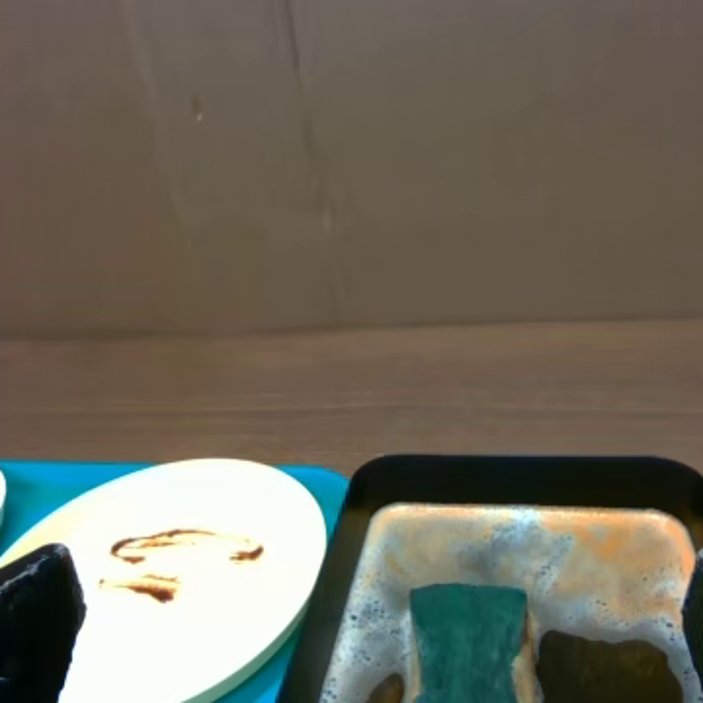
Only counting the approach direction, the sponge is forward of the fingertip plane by 120 millimeters.
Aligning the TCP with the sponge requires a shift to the right.
